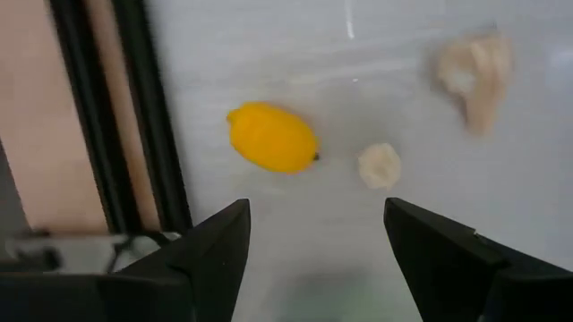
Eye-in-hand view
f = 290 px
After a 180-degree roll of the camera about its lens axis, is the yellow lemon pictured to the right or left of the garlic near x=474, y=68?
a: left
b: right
b: right
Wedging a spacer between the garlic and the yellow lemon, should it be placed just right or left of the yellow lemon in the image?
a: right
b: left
a: right
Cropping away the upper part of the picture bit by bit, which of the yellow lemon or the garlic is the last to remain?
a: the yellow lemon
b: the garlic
a: the yellow lemon
